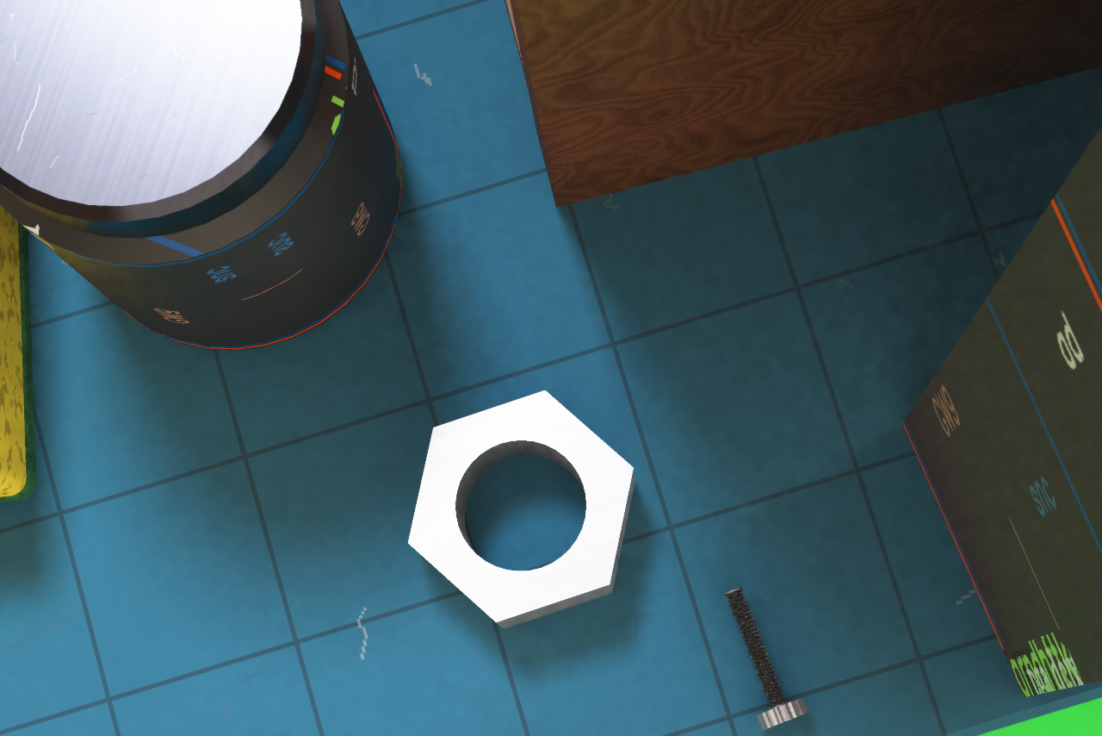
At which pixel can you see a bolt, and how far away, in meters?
(763, 666), 0.428 meters

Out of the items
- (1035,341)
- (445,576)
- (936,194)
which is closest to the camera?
(1035,341)

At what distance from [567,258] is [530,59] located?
9.5 cm

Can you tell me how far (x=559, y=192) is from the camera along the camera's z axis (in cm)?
44.1

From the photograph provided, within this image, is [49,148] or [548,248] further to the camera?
[548,248]

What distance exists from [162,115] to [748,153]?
13.9cm

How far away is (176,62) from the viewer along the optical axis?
1.160 feet

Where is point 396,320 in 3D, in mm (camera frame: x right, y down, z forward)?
(-31, -10, 449)

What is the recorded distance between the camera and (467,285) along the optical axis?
450 mm

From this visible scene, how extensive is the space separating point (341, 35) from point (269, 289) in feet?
0.17

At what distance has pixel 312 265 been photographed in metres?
0.41

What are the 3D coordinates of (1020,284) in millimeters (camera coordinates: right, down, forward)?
(63, -11, 301)

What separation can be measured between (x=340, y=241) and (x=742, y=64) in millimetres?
80

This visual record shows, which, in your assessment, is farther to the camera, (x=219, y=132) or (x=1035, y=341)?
(x=219, y=132)

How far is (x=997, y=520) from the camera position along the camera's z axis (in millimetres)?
384

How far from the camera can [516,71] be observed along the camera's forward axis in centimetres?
45.7

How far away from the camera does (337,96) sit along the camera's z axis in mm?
371

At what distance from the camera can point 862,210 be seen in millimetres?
448
